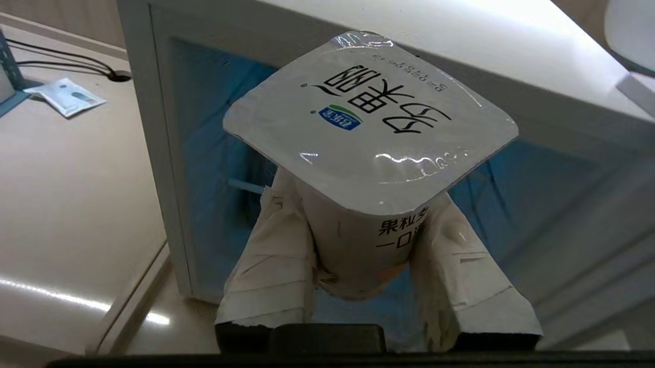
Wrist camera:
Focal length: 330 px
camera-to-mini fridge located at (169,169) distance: 0.31 m.
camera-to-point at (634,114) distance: 0.21 m.
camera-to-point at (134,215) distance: 0.61 m.
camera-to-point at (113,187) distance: 0.64 m.
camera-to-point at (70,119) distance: 0.74 m.
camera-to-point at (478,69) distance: 0.21 m.
